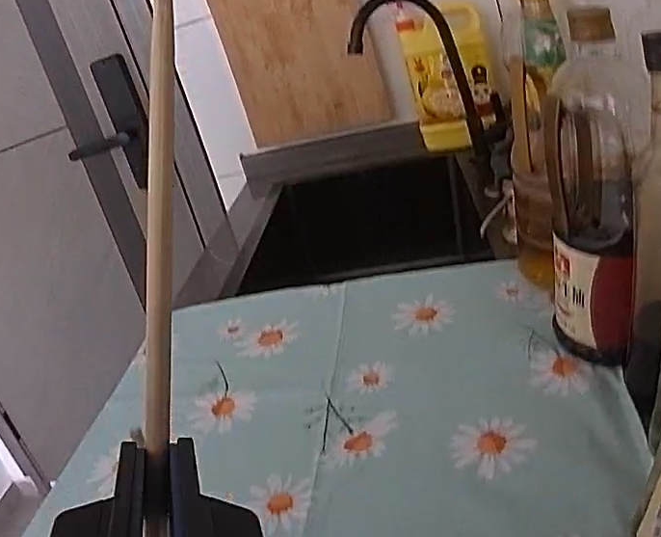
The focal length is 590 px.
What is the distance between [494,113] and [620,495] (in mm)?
674

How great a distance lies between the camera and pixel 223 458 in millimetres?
437

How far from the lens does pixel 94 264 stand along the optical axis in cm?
127.2

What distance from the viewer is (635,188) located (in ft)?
1.15

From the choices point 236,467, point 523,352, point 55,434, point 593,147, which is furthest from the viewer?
point 55,434

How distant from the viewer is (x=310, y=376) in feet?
1.68

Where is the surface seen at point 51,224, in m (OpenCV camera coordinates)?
(-0.623, -0.108, 1.229)

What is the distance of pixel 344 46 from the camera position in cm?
97.6

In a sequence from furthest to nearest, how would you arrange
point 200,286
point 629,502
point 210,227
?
point 210,227 → point 200,286 → point 629,502

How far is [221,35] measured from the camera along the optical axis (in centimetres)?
98.0

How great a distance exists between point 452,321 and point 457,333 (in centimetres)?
2.0

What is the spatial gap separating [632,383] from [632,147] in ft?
0.53

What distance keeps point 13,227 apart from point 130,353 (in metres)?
0.42

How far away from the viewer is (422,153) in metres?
1.00

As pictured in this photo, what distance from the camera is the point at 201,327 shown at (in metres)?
0.63

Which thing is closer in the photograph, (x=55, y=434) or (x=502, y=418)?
(x=502, y=418)

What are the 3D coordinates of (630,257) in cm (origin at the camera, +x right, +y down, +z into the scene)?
(21.9, -1.1, 38.6)

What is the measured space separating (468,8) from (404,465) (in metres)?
0.79

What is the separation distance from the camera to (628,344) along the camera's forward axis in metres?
0.41

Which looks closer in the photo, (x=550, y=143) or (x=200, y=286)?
(x=550, y=143)

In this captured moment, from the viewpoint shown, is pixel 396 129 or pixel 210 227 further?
pixel 210 227

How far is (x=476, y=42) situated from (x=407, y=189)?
279 mm

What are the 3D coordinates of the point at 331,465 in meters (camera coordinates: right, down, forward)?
(0.005, 0.139, 0.410)
